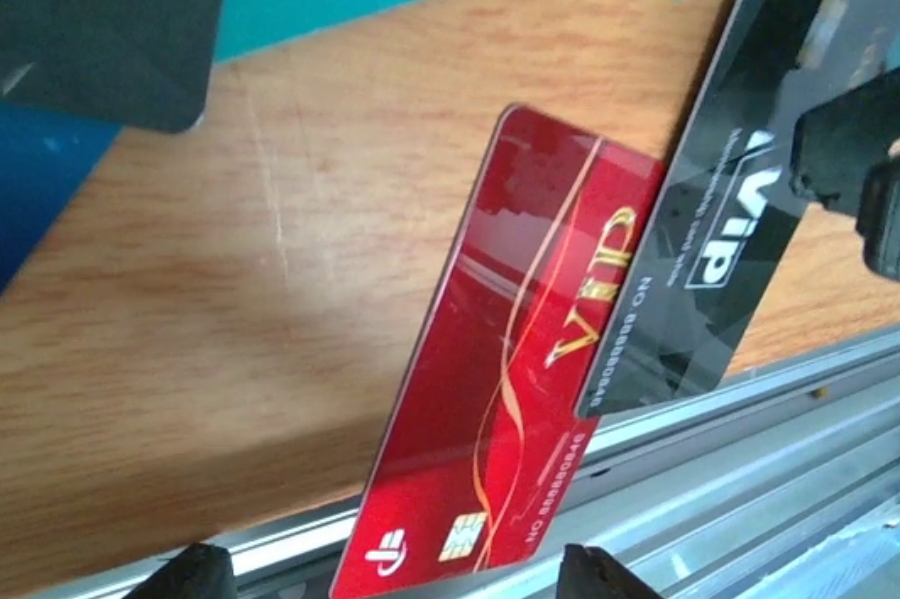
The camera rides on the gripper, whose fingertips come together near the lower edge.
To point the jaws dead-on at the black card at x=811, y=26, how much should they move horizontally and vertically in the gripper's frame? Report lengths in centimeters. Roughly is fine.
7 centimeters to the right, 7 centimeters up.
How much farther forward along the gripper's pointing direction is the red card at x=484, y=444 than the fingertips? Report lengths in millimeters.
28 millimeters.
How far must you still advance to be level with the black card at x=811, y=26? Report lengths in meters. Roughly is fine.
0.05 meters.
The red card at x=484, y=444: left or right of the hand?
Right.
